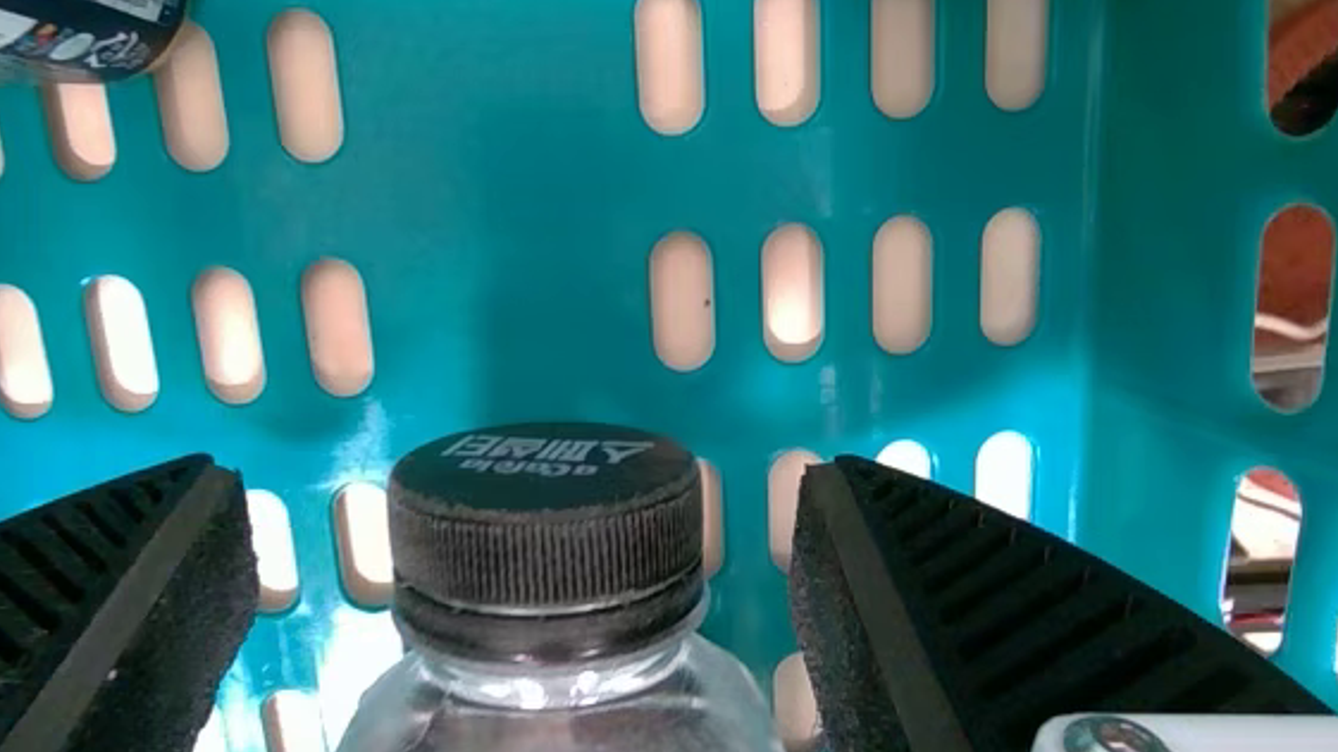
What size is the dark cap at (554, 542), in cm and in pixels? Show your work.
Real size ≈ 3.7 cm
Edge pixels: (393, 547), (700, 538)
Size in pixels = √((700 - 393)² + (547 - 538)²) = 307 px
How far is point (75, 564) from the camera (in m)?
0.095
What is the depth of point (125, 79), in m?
0.142
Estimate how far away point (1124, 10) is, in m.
0.138
